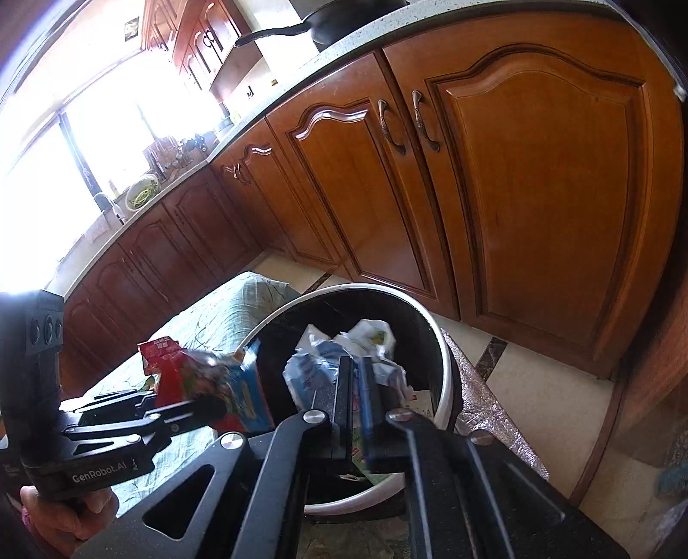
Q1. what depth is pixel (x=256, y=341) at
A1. Pixel (x=256, y=341) sits about 10.1 inches away.

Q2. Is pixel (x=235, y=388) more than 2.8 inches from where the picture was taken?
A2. yes

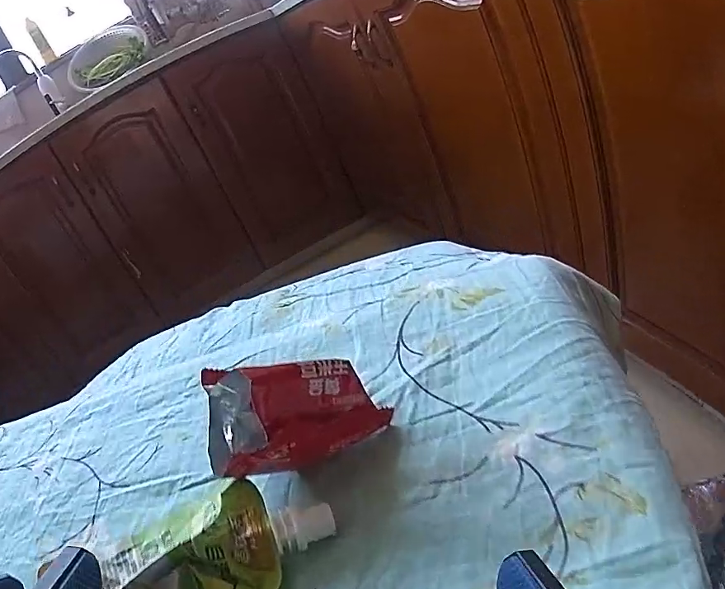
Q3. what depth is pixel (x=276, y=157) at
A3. Pixel (x=276, y=157) sits about 56.9 inches away.

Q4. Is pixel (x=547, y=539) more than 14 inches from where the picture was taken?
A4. no

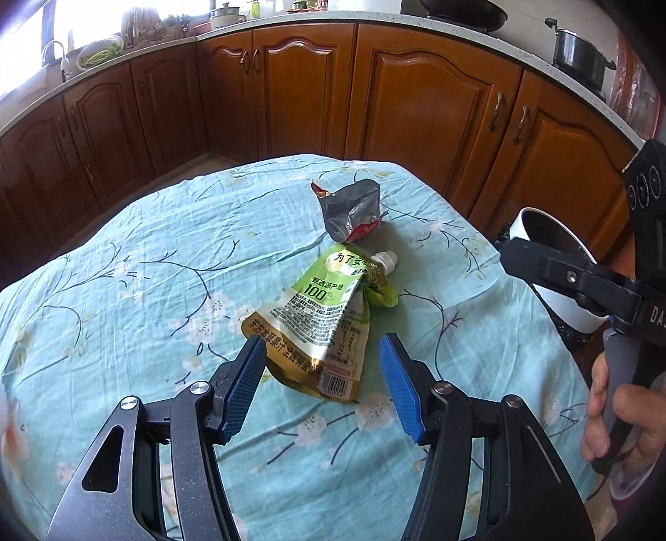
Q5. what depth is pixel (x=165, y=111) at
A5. Pixel (x=165, y=111) sits about 36.2 inches away.

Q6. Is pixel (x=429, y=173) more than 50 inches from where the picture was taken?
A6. no

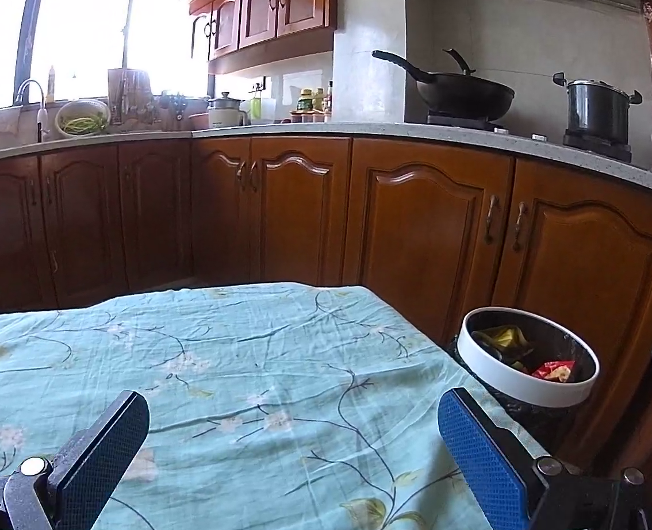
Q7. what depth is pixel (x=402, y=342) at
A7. Pixel (x=402, y=342) sits about 16.7 inches away.

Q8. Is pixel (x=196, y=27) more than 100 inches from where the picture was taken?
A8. no

